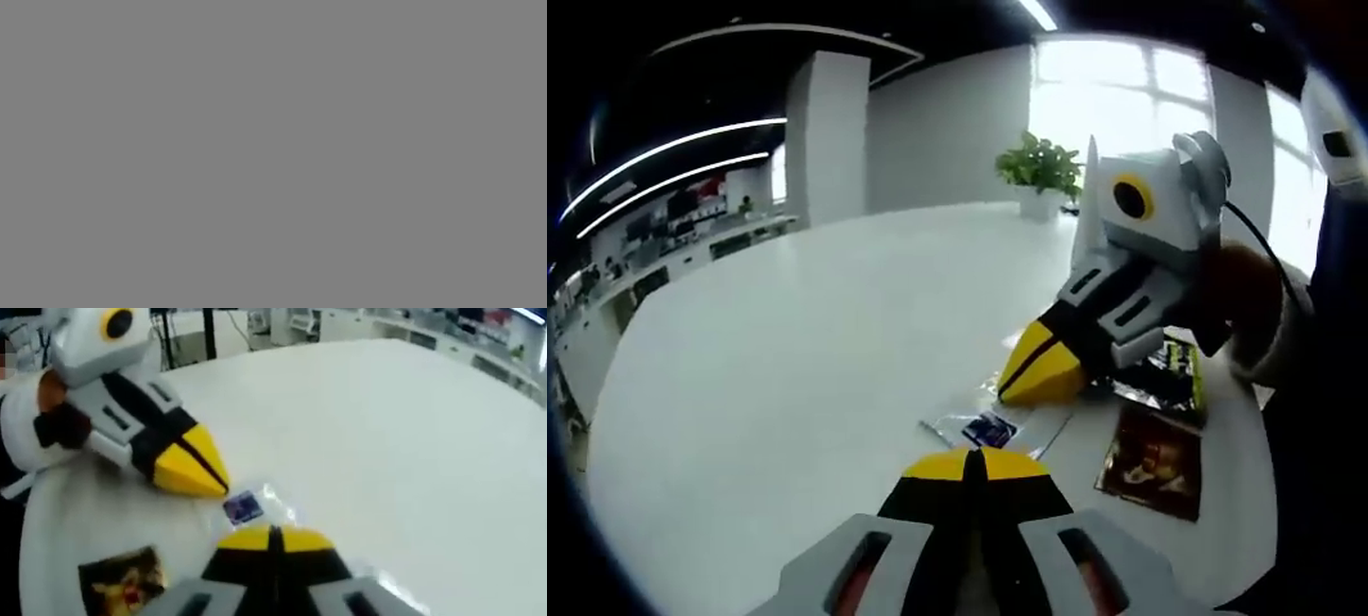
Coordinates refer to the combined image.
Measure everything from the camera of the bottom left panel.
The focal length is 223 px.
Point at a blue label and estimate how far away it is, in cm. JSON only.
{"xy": [243, 508], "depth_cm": 14.2}
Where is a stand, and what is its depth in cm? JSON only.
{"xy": [207, 322], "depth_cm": 64.7}
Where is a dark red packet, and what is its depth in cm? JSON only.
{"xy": [126, 587], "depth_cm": 8.1}
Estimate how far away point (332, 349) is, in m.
0.511
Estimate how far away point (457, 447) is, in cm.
19.1
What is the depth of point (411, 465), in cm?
17.3
